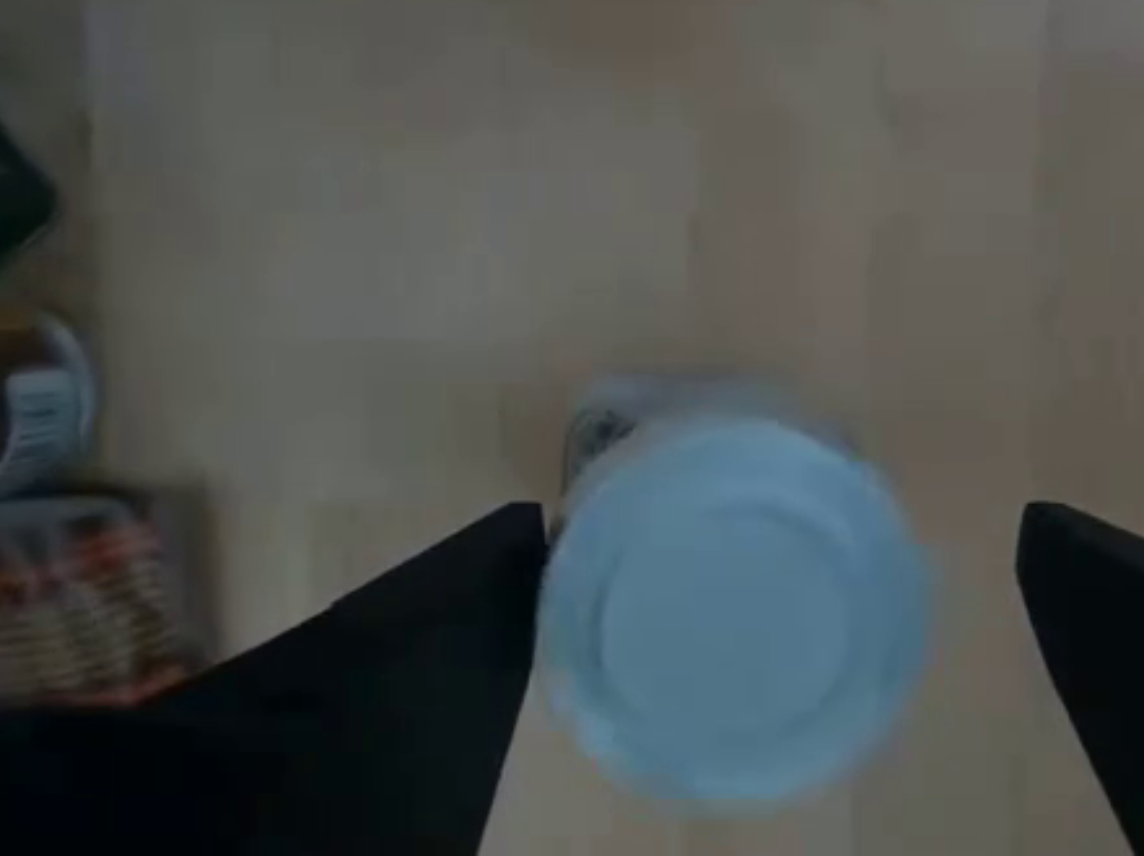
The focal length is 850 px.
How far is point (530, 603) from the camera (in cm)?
9.7
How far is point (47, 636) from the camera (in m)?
0.165
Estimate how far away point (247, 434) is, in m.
0.187
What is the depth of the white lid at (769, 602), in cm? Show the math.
Real size ≈ 4.6 cm
Edges: (547, 564), (930, 630)
Size in the image = sqrt((930 - 547)^2 + (630 - 564)^2) = 389 px
Distance = focal length * real size / size in the image = 850 * 4.6 / 389 = 10.1 cm
